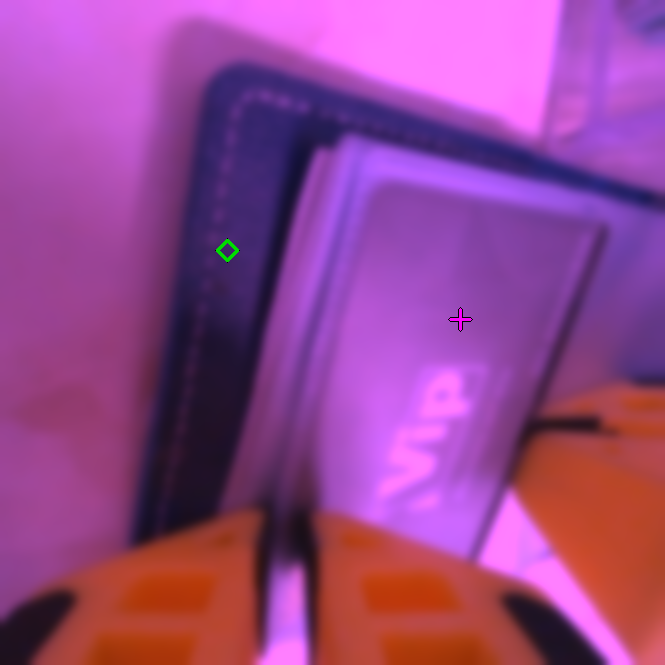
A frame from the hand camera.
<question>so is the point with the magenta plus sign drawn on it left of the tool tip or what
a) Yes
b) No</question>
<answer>b)</answer>
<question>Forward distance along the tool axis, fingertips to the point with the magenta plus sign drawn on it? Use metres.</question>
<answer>0.011 meters</answer>
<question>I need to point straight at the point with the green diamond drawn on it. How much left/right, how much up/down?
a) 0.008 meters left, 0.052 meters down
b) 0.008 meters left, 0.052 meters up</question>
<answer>b)</answer>
